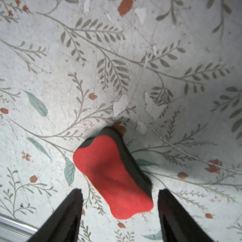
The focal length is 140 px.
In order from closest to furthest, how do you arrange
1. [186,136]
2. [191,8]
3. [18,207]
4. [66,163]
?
1. [191,8]
2. [186,136]
3. [66,163]
4. [18,207]

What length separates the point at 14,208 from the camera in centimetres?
16.8

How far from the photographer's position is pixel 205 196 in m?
0.121

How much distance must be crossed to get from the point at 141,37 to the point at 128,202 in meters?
0.114

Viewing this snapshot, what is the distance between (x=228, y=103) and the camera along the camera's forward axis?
0.313 feet

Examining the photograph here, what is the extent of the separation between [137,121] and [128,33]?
0.191 ft

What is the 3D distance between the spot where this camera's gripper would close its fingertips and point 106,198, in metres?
0.021

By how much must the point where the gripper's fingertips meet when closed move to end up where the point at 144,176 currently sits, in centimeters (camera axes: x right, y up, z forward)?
(2.1, 0.2, 2.8)

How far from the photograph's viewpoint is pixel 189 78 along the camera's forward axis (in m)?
0.094

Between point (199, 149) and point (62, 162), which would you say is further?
point (62, 162)

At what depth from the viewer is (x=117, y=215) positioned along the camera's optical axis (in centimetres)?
11.6

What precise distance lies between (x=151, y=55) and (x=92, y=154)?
77 millimetres

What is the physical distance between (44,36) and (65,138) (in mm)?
77

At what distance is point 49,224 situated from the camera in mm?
65

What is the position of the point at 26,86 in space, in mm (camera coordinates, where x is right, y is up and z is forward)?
(-81, 27, 115)

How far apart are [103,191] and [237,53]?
13.0 cm

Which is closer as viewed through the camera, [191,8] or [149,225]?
[191,8]

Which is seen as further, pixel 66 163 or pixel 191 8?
pixel 66 163

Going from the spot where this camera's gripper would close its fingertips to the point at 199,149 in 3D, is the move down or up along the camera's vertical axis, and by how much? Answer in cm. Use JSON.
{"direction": "up", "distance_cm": 2.8}

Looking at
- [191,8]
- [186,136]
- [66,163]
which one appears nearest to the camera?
[191,8]

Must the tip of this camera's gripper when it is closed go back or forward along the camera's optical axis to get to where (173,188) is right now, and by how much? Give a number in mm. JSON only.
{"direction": "forward", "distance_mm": 27}

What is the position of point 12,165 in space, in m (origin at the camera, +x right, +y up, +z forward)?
(-0.116, -0.045, 0.146)

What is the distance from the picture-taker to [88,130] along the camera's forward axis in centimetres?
11.7

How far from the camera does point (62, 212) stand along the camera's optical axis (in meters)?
0.072

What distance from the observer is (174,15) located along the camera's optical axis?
8.4 cm

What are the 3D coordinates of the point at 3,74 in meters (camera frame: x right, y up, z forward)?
(-0.100, 0.037, 0.115)

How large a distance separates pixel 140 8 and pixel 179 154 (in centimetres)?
10.3
